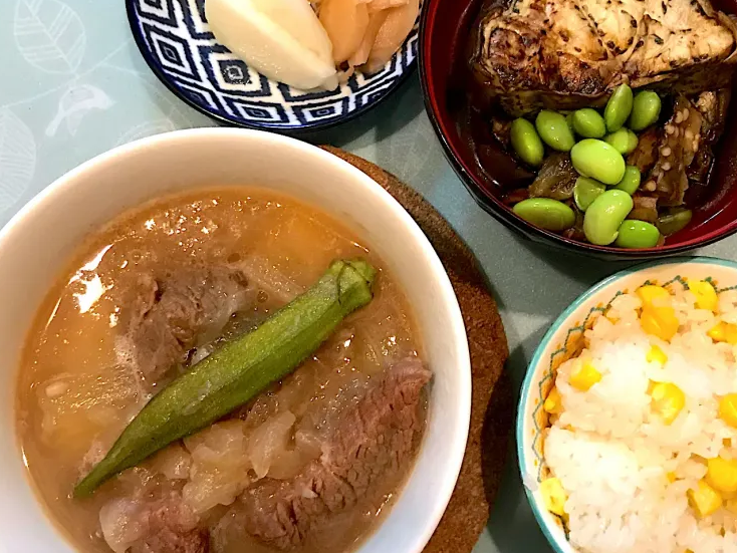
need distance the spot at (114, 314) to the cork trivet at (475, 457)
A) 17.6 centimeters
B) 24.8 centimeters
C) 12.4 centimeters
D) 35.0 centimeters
C
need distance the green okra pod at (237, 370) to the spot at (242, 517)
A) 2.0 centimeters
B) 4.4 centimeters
B
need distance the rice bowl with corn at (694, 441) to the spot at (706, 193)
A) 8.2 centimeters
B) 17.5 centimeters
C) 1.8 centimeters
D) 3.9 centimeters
A
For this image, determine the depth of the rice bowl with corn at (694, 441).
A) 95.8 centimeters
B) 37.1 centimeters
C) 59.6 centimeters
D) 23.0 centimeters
B
